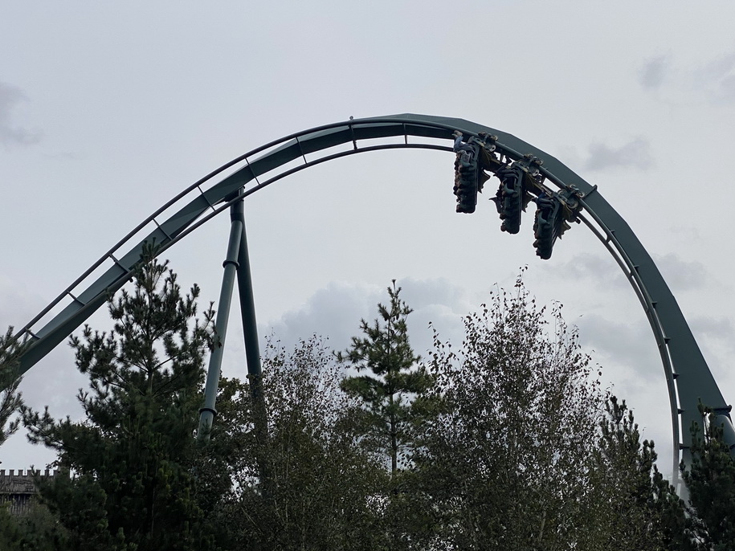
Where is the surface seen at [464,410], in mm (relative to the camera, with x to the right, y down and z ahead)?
(1685, 2348, 14688)

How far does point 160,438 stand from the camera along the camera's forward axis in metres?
14.5

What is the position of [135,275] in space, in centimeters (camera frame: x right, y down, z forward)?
(-450, -1, 1636)

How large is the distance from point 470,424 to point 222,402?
1518 centimetres

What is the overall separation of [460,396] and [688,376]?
247 inches

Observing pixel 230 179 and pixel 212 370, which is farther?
pixel 230 179

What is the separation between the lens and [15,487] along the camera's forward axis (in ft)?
150

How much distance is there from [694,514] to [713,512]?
42cm

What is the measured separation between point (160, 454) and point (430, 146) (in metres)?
11.2

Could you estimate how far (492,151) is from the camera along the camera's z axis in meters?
20.5

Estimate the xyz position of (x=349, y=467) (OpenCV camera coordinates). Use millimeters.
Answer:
(-406, 4221, 18543)

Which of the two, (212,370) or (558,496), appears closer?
(558,496)

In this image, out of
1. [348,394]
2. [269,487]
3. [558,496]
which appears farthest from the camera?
[348,394]

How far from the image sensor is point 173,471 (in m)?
14.1

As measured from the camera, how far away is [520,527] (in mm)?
13346

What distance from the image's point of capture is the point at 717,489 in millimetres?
16632

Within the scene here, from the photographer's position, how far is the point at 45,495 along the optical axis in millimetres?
13540

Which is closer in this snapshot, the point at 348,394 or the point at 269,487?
the point at 269,487

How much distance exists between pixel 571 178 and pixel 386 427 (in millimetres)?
15047

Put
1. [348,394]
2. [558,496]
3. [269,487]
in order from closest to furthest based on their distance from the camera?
[558,496], [269,487], [348,394]

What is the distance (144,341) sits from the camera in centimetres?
1593

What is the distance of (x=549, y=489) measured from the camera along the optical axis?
13606 mm

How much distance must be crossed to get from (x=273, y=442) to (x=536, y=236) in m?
7.62
